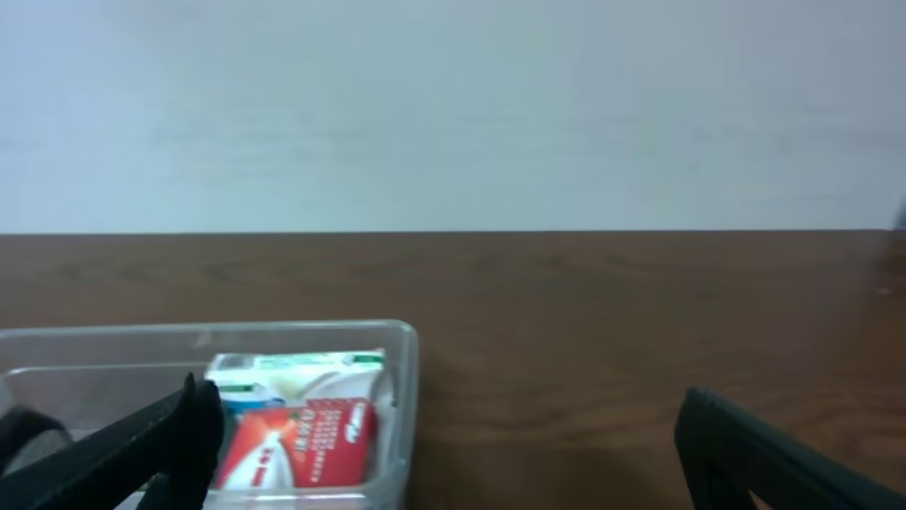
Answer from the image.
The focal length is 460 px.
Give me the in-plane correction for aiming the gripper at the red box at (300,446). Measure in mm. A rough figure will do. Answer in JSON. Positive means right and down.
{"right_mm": -86, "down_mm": 141}
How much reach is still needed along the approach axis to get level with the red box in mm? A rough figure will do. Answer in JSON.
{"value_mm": 122}
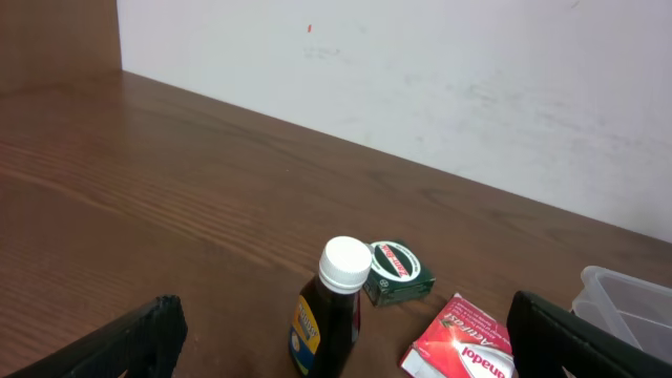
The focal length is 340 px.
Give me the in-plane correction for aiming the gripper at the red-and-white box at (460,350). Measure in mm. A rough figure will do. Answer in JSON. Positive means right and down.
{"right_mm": 92, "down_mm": 148}
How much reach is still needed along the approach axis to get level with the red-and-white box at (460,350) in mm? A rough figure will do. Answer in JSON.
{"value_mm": 106}
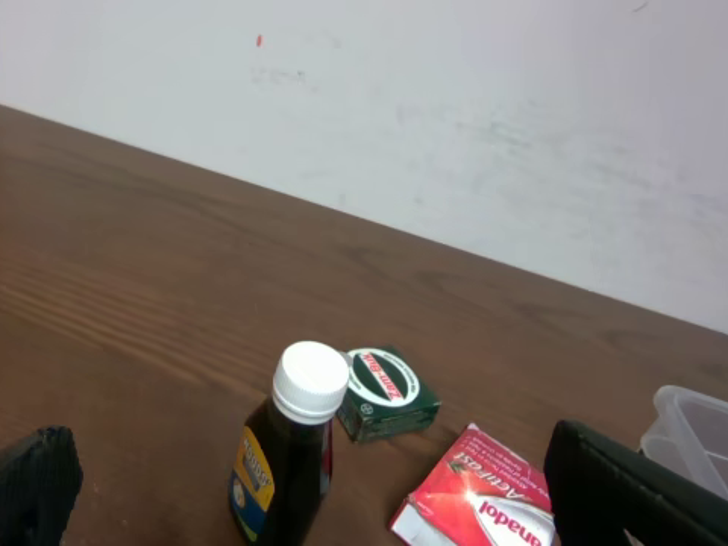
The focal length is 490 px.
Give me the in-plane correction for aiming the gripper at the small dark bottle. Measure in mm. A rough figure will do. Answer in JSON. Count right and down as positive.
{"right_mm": -7, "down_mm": 91}
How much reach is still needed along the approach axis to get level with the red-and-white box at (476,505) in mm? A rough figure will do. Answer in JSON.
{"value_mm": 106}
